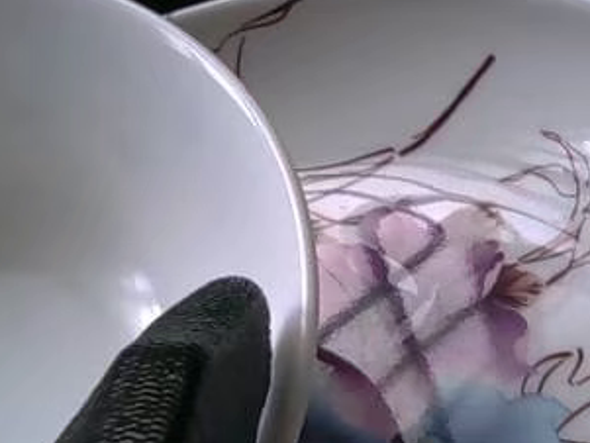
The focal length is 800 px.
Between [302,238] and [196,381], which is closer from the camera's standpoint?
[196,381]

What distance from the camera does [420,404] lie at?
13.2cm

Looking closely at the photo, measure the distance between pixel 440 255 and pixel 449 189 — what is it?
0.01 m

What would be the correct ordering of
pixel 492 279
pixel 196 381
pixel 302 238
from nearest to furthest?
1. pixel 196 381
2. pixel 302 238
3. pixel 492 279

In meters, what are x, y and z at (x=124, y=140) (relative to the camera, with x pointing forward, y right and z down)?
(0.135, -0.028, -0.013)

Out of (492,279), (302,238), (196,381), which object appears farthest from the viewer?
(492,279)

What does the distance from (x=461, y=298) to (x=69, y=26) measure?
0.262 feet

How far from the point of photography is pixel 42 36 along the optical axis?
133 mm

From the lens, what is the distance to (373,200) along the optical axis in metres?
0.16

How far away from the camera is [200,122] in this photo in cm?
12.1

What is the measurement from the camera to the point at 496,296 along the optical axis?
14.0cm

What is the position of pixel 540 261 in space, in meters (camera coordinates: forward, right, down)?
(0.141, 0.045, 0.007)

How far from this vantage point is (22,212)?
0.484 feet

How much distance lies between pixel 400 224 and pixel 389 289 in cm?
1.4

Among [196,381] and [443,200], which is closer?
[196,381]

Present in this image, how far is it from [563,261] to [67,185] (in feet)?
0.29

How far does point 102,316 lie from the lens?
14.0 cm

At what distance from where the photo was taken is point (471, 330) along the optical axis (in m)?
0.14

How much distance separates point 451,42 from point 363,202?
0.04m

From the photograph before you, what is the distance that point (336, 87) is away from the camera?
0.521ft

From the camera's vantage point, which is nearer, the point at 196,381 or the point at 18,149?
the point at 196,381

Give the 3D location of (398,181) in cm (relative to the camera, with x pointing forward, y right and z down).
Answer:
(15.7, 2.1, -0.8)

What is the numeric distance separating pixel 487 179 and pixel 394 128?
21 mm
